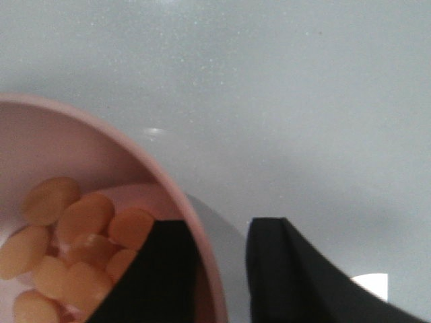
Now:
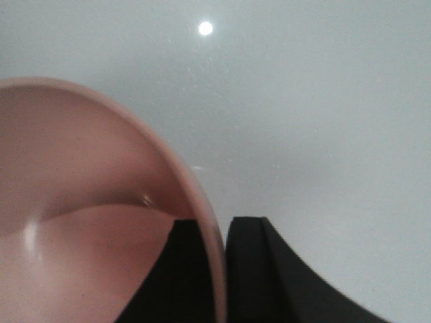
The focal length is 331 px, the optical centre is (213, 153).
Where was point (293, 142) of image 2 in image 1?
[275, 60]
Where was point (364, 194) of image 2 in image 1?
[410, 116]
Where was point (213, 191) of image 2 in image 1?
[166, 171]
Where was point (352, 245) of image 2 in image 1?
[407, 204]
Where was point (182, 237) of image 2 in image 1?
on the gripper
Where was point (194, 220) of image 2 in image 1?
on the gripper
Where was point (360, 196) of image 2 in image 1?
[404, 120]
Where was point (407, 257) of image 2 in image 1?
out of view
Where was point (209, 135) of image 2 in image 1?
[137, 84]
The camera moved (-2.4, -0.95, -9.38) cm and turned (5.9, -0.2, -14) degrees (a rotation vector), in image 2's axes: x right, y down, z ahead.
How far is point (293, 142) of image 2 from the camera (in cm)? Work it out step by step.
Match in image 1: (275, 60)
Lens distortion: small
Corrected for the turn = (275, 60) rotated by (-5.9, 0.2, 14) degrees = (291, 113)
Disparity in y = 113 − 142 = -29 px
Pixels from centre = 113 − 153 = -40 px
Depth = (focal length × move down − pixels from centre × move ahead) / disparity = (331 × (-0.95) − (-40) × (-9.38)) / (-29) = (-314.45 − 375.2) / (-29) = -689.65 / (-29) = 23.8 cm
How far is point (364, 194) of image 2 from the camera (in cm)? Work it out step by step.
Match in image 1: (410, 116)
Lens distortion: small
Corrected for the turn = (410, 116) rotated by (-5.9, 0.2, 14) degrees = (411, 199)
Disparity in x = 411 − 364 = 47 px
Pixels from centre = 411 − 213 = 198 px
Depth = (focal length × move right − pixels from centre × move ahead) / disparity = (331 × (-2.4) − 198 × (-9.38)) / 47 = (-794.4 − (-1857.24)) / 47 = 1062.84 / 47 = 22.6 cm
